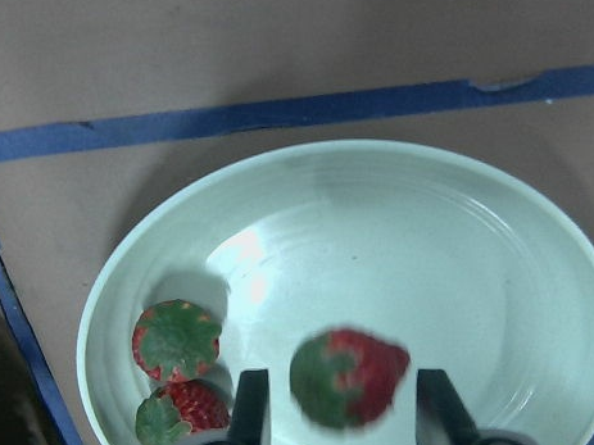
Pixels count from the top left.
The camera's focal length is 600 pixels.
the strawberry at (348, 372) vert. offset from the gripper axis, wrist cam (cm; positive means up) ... 0.9
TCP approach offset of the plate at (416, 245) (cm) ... 6.0
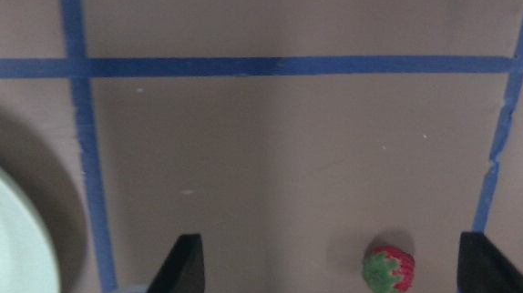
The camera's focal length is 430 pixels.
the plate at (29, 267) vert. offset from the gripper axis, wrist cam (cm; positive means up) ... -4.3
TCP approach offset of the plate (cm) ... 5.9
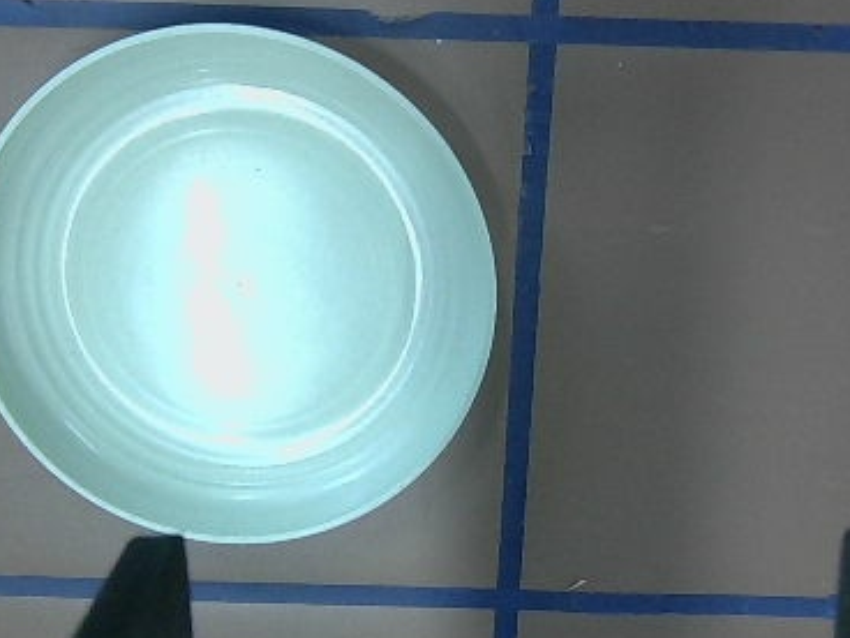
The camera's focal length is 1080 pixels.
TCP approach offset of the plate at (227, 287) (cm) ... 25.8
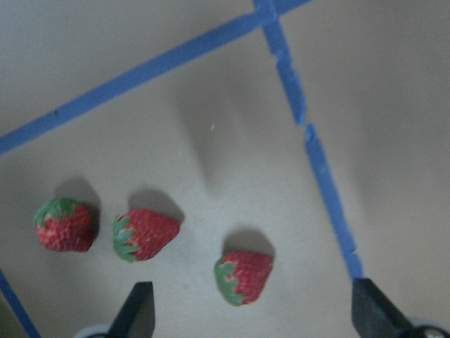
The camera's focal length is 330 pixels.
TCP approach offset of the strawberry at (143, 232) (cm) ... 3.0
